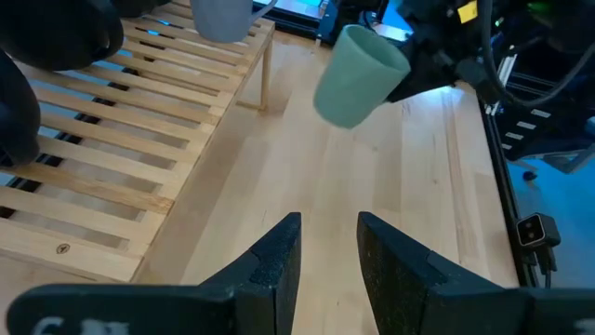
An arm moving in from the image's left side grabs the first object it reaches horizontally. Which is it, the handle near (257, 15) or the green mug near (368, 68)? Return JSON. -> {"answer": "the handle"}
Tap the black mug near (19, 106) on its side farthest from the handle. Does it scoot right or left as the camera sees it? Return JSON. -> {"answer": "right"}
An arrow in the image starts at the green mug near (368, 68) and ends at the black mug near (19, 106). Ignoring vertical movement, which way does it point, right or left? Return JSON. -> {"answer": "left"}
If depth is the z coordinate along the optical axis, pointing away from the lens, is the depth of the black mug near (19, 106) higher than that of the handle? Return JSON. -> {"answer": "no"}
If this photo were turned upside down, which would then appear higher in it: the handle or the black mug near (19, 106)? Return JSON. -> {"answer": "the black mug"}
